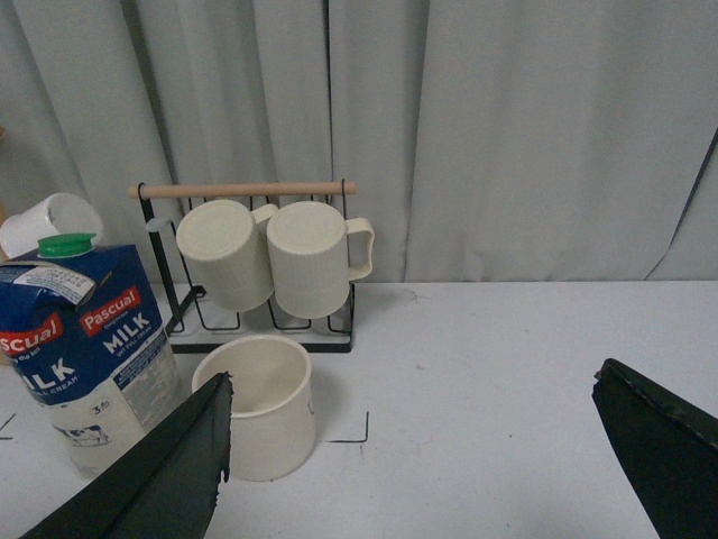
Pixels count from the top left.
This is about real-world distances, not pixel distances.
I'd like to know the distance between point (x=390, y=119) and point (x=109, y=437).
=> 40.0 cm
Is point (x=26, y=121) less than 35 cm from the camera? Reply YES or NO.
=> NO
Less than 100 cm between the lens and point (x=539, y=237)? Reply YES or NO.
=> YES
